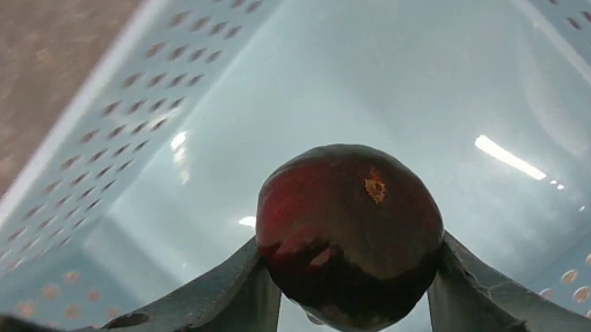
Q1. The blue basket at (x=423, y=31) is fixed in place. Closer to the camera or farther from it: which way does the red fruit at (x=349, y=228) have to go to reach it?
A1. Farther

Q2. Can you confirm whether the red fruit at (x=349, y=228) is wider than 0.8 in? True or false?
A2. True

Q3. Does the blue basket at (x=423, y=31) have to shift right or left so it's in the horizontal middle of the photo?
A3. Left

